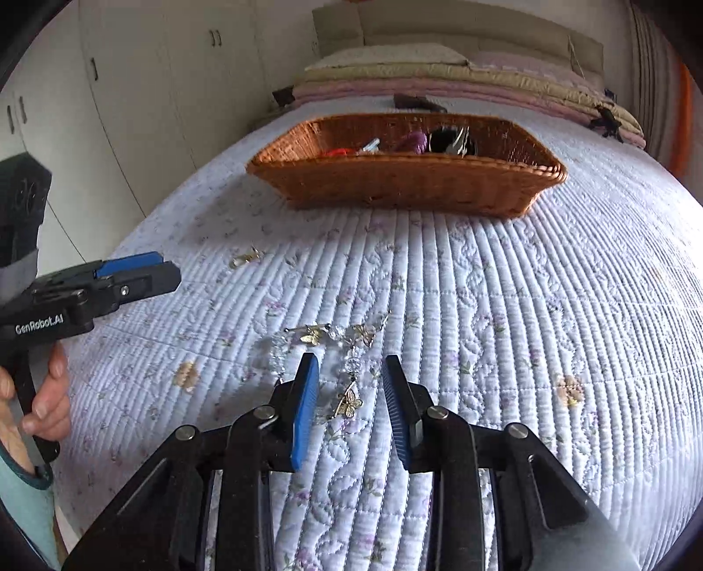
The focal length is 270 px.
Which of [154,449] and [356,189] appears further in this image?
[356,189]

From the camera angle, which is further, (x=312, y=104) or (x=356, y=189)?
(x=312, y=104)

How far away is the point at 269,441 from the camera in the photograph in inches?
2.76

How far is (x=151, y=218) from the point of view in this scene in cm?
35.0

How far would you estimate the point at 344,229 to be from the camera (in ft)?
0.746

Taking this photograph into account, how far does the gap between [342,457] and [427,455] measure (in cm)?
6.1

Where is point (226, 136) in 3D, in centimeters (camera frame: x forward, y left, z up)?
(129.8, 74.1, 93.1)

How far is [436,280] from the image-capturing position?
0.576 feet

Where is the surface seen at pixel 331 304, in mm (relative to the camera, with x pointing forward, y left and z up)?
(175, 13, -7)

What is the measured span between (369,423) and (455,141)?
247 mm

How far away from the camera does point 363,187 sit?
0.218 metres

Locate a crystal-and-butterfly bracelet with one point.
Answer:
(353, 364)

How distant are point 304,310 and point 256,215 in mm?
153

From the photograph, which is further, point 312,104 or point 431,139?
point 312,104

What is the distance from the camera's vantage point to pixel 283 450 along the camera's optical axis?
0.068m

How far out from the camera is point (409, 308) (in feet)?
0.539

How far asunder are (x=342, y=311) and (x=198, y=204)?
11.91 inches

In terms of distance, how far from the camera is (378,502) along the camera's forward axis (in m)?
0.094
